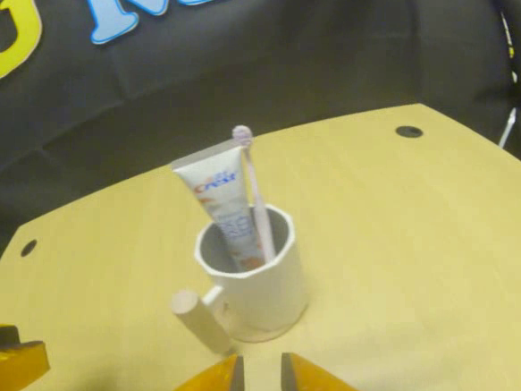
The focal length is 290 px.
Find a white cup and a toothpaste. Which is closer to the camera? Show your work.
White cup: at (255, 299), depth ≈ 21.7 cm
Toothpaste: at (207, 169), depth ≈ 16.4 cm
Depths: 16.4 < 21.7
Closer: toothpaste
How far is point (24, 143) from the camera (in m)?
0.468
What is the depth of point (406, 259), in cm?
29.8
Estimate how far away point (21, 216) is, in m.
0.606
